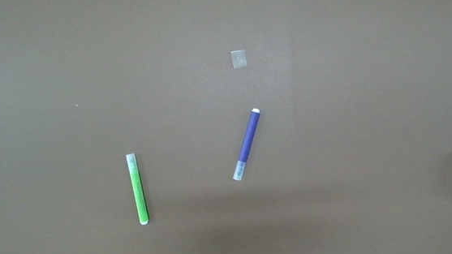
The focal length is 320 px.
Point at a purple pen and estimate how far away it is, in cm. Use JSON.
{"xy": [255, 115], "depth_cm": 55.6}
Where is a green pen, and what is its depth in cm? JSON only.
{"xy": [130, 157], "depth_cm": 56.9}
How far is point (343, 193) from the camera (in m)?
0.574
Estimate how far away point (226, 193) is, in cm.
57.6
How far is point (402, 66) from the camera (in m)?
0.551
